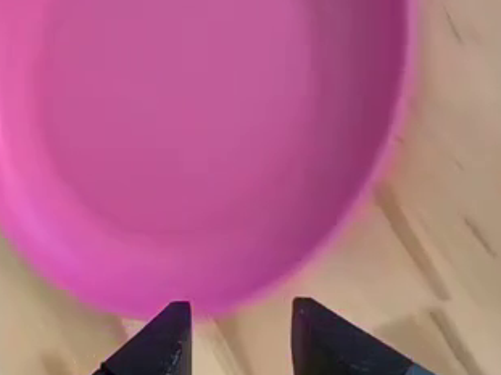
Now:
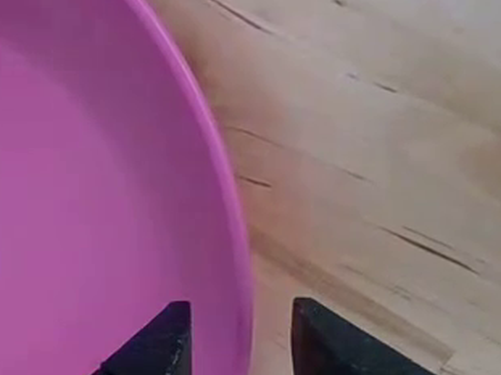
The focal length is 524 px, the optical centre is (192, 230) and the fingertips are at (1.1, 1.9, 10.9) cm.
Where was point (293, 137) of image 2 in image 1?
[435, 118]
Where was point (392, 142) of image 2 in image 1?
[494, 156]
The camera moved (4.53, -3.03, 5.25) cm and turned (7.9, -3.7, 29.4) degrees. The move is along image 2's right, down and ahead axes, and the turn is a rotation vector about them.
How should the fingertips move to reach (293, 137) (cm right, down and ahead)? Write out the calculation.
Match in image 1: (435, 118)
Lens distortion: small
Corrected for the turn = (435, 118) rotated by (-7.9, 3.7, -29.4) degrees = (398, 75)
Shift in x = 398 − 293 = 105 px
Pixels from centre = 398 − 192 = 206 px
Depth = (focal length × move right − pixels from centre × move ahead) ÷ shift = (524 × 4.53 − 206 × 5.25) ÷ 105 = (2373.72 − 1081.5) ÷ 105 = 1292.22 ÷ 105 = 12.3 cm
Right of the camera = (x − centre x) × depth ÷ focal length = (293 − 192) × 12.3 ÷ 524 = 2.4 cm
Down from the camera = (y − centre y) × depth ÷ focal length = (137 − 230) × 12.3 ÷ 524 = -2.2 cm
Offset = (right, down, depth) − fingertips = (2.4, -2.2, 12.3) − (1.1, 1.9, 10.9) = (1.3, -4.1, 1.4) cm
Is that point where the fingertips would close? no
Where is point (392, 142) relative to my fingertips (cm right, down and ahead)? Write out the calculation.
Match in image 1: (494, 156)
Lens distortion: small
Corrected for the turn = (494, 156) rotated by (-7.9, 3.7, -29.4) degrees = (471, 77)
Shift in x = 471 − 392 = 79 px
Pixels from centre = 471 − 192 = 279 px
Depth = (focal length × move right − pixels from centre × move ahead) ÷ shift = (524 × 4.53 − 279 × 5.25) ÷ 79 = (2373.72 − 1464.75) ÷ 79 = 908.97 ÷ 79 = 11.5 cm
Right of the camera = (x − centre x) × depth ÷ focal length = (392 − 192) × 11.5 ÷ 524 = 4.4 cm
Down from the camera = (y − centre y) × depth ÷ focal length = (142 − 230) × 11.5 ÷ 524 = -1.9 cm
Offset = (right, down, depth) − fingertips = (4.4, -1.9, 11.5) − (1.1, 1.9, 10.9) = (3.3, -3.8, 0.6) cm
Is that point where the fingertips would close? no
